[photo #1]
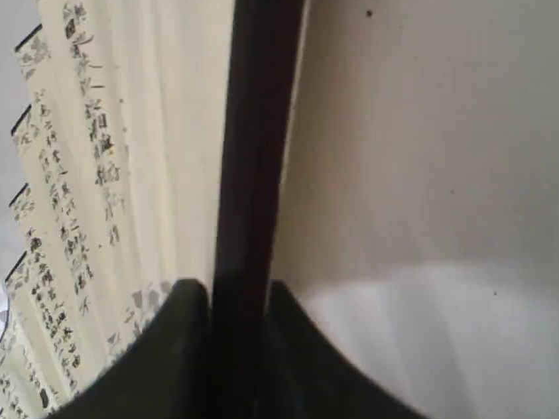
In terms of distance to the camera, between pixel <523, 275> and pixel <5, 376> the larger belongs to pixel <5, 376>.
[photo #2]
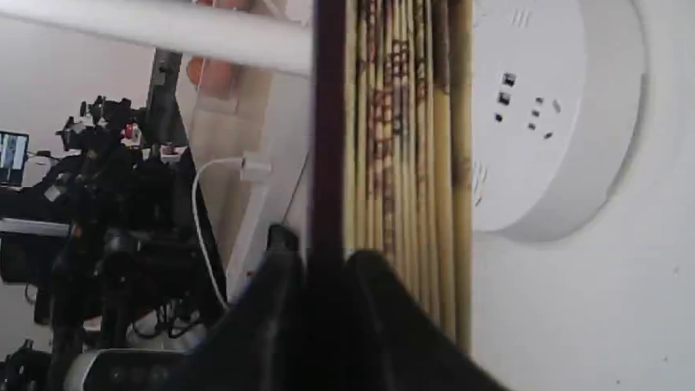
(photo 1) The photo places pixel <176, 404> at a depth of 7.2cm.
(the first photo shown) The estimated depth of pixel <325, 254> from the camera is 16.3cm.
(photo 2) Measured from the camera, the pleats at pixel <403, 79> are 13.0cm away.
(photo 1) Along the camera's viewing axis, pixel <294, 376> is 8.0cm out.
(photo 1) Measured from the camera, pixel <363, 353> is 15.9cm away.
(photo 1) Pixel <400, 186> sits 13.6cm from the camera.
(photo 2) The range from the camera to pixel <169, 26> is 33.1cm.
